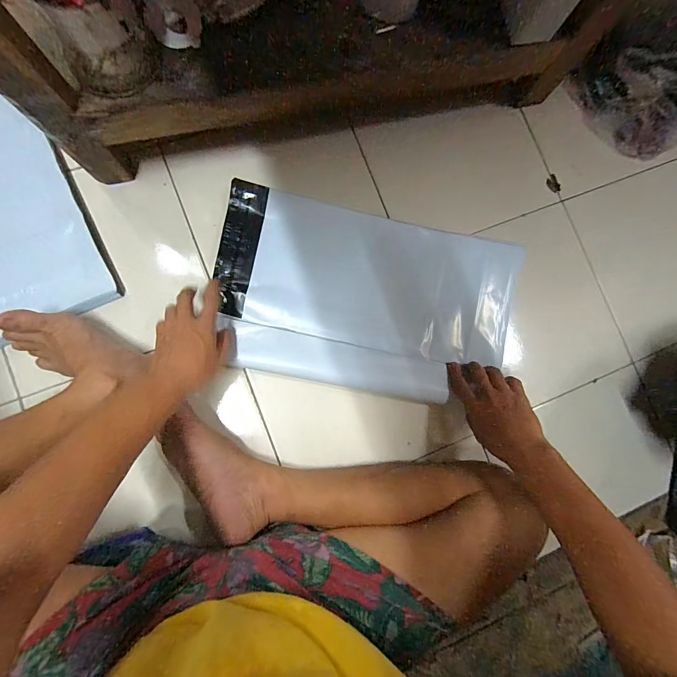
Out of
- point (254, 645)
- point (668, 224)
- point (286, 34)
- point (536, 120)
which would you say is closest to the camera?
point (254, 645)

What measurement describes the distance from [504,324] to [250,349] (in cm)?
39.8

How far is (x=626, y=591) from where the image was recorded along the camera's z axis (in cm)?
32.3

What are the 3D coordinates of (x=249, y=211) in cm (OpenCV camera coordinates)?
(-13.5, -19.2, 52.4)

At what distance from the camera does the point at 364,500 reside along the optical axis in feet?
1.528

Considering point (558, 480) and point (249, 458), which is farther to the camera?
point (249, 458)

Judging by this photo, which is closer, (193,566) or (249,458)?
(193,566)

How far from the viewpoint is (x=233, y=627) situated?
0.258 m

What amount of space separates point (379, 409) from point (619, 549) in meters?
0.301

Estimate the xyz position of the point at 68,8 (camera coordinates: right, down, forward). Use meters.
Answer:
(-0.255, -0.312, 0.326)

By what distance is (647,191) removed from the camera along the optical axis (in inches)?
32.44

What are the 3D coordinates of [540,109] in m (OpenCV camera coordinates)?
(0.374, -0.425, 0.640)

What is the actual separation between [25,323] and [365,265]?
1.491 feet

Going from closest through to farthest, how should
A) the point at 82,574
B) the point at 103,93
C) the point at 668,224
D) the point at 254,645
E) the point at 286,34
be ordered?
the point at 254,645 < the point at 82,574 < the point at 103,93 < the point at 286,34 < the point at 668,224

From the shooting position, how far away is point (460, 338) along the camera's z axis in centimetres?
54.7

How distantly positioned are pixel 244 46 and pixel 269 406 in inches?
19.13

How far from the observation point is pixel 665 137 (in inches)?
24.51

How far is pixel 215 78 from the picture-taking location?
44.8cm

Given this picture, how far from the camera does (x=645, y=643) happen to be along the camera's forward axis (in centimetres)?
30.2

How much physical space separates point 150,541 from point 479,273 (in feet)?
1.927

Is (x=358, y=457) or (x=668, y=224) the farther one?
(x=668, y=224)

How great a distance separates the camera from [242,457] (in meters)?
0.459

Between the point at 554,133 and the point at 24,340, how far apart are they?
0.940m
